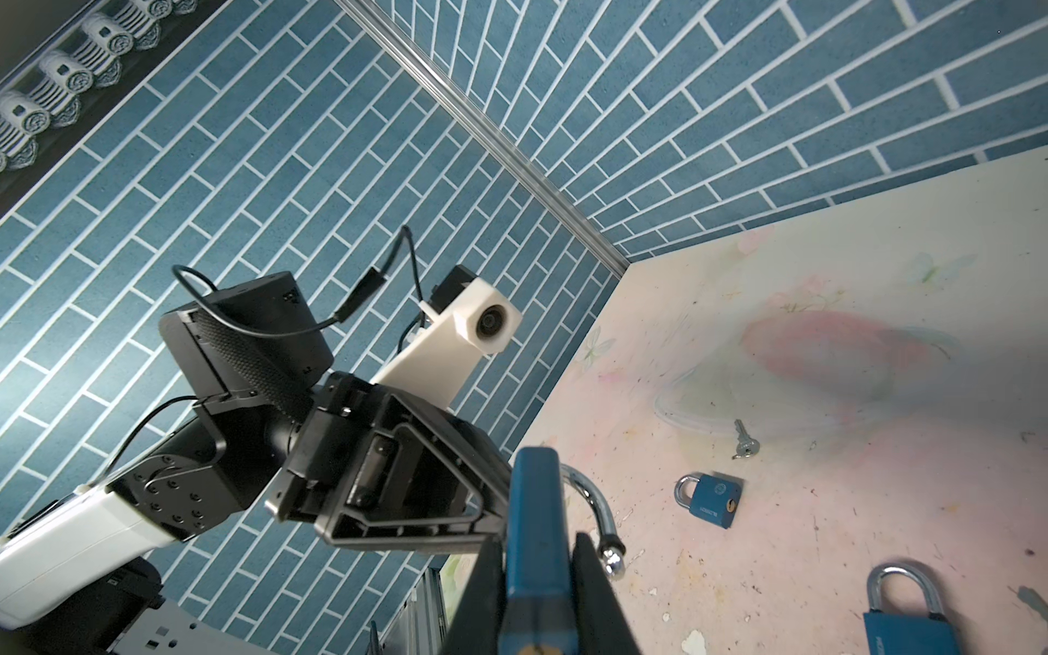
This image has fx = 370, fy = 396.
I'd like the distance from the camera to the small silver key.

13.6 inches

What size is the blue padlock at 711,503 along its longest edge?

2.5 inches

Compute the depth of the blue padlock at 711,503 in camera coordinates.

12.8 inches

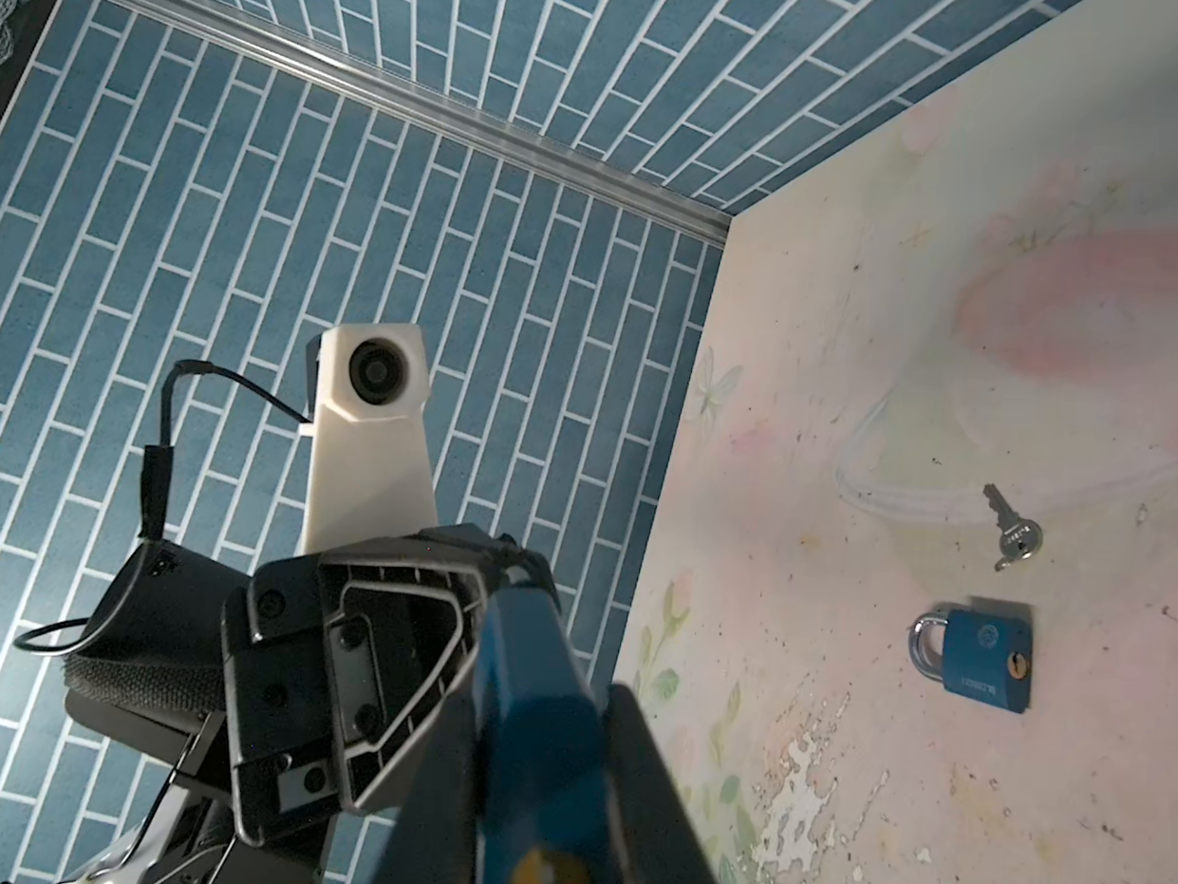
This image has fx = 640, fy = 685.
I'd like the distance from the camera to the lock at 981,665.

11.8 inches

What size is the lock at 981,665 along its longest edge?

2.4 inches

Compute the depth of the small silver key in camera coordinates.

12.4 inches

